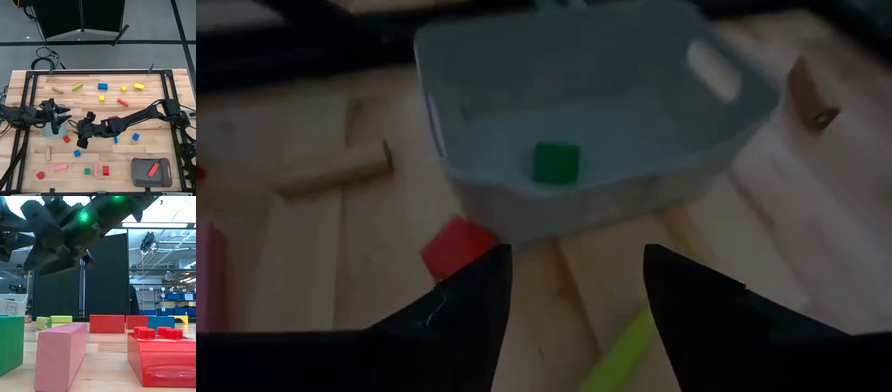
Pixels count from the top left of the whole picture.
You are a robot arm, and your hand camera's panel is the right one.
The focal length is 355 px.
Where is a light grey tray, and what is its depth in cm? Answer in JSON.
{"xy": [664, 196], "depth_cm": 22.8}
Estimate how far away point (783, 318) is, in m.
0.062
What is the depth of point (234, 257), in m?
0.219
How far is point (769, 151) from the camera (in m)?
0.282
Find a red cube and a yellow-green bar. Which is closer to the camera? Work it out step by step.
Red cube: pixel (455, 245), depth ≈ 19.4 cm
Yellow-green bar: pixel (621, 351), depth ≈ 16.9 cm
Compare the depths: 16.9 < 19.4
Answer: yellow-green bar
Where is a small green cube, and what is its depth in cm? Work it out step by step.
Pixel: (553, 161)
Edges: (534, 162), (579, 166)
Apparent size = √((579 − 534)² + (166 − 162)²) = 45 px
Actual size ≈ 3.2 cm
Distance = focal length × actual size ÷ apparent size = 355 × 3.2 ÷ 45 = 25.2 cm
